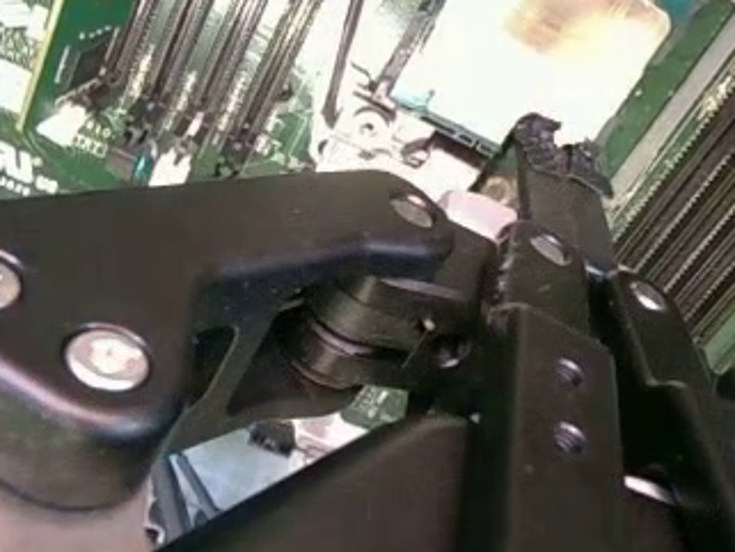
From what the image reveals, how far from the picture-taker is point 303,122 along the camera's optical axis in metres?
0.21

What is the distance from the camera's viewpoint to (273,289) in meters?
0.10

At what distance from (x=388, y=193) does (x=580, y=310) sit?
0.03 metres

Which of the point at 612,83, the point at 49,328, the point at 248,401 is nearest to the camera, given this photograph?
the point at 49,328

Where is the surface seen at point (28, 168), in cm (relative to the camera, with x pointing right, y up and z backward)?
(-7.9, 2.6, -22.4)

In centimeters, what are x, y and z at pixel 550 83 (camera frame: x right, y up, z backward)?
(3.9, 4.1, -18.7)

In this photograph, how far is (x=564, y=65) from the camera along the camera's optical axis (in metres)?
0.18

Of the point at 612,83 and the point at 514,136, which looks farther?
the point at 612,83

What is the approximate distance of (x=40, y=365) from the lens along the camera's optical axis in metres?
0.07

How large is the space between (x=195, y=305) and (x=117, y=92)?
13.2 cm

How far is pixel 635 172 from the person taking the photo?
0.673 ft

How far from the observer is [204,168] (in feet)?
0.68

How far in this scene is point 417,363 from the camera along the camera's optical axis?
11.4cm

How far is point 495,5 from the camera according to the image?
0.18 metres

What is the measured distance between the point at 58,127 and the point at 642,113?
0.405 feet

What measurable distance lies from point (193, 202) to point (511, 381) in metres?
0.04

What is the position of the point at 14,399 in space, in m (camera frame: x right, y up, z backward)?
(-0.024, -0.009, -0.067)

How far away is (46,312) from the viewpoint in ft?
0.24

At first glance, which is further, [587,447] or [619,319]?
[619,319]

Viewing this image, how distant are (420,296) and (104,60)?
0.11 m

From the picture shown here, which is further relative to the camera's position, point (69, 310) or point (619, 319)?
point (619, 319)

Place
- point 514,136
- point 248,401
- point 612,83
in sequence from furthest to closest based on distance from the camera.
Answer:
point 612,83
point 514,136
point 248,401

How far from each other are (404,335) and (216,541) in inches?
1.93
